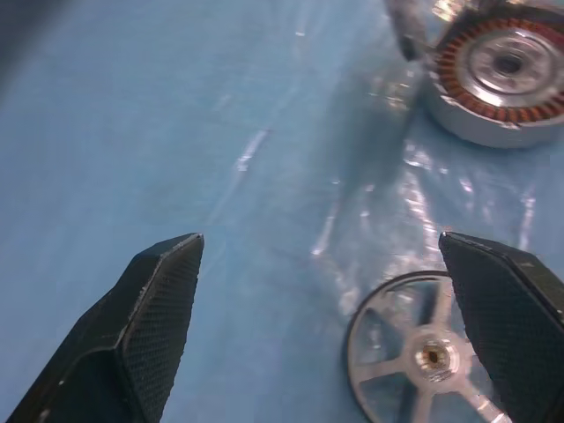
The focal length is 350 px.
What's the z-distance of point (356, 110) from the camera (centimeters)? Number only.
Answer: 23.4
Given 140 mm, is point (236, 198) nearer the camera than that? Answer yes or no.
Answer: no
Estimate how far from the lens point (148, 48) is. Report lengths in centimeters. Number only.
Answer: 28.5
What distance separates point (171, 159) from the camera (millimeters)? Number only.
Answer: 247
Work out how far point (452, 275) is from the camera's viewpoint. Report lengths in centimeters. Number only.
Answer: 9.4
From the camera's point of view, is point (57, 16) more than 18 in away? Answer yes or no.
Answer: no
